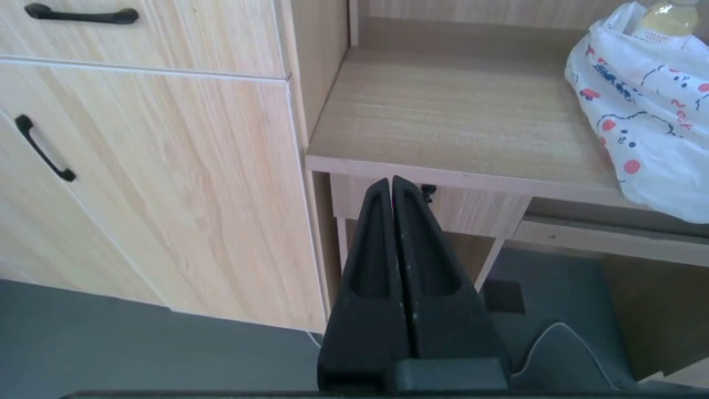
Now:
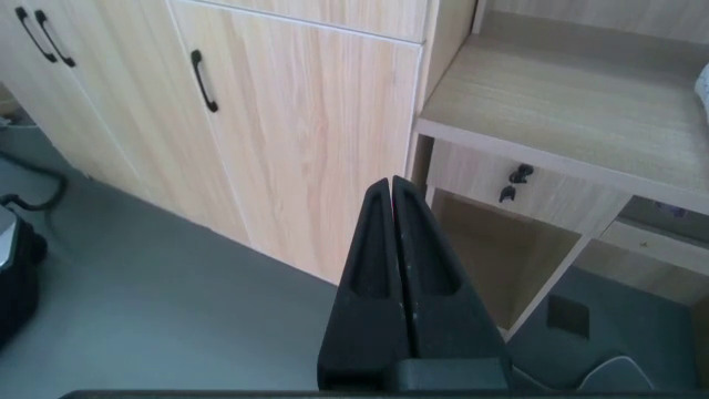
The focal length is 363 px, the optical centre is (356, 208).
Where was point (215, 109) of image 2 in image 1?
[71, 177]
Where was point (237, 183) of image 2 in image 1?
[128, 249]
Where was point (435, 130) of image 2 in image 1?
[328, 165]
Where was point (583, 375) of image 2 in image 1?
[526, 351]
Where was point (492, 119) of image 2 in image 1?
[384, 141]
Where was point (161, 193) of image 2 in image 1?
[41, 273]
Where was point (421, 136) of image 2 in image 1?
[315, 173]
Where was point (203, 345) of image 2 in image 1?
out of view
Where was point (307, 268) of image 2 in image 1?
[235, 317]
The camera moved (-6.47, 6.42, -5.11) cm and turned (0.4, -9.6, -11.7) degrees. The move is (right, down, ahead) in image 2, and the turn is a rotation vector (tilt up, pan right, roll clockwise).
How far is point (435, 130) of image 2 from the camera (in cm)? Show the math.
In image 1: (328, 165)
Lens distortion: small
Without the rotation = (328, 165) rotated by (-0.4, 9.6, 11.7) degrees = (398, 169)
Disparity in y = 169 - 130 = 39 px
Pixels from centre = 169 - 208 = -39 px
Depth = (focal length * move down - pixels from centre * move ahead) / disparity = (363 * 6.42 - (-39) * (-5.11)) / 39 = (2330.46 - 199.29) / 39 = 2131.17 / 39 = 54.6 cm
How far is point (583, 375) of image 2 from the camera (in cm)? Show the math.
In image 1: (526, 351)
Lens distortion: small
Without the rotation = (526, 351) rotated by (-0.4, 9.6, 11.7) degrees = (570, 409)
Disparity in y = 409 - 375 = 34 px
Pixels from centre = 409 - 208 = 201 px
Depth = (focal length * move down - pixels from centre * move ahead) / disparity = (363 * 6.42 - 201 * (-5.11)) / 34 = (2330.46 - (-1027.11)) / 34 = 3357.57 / 34 = 98.8 cm
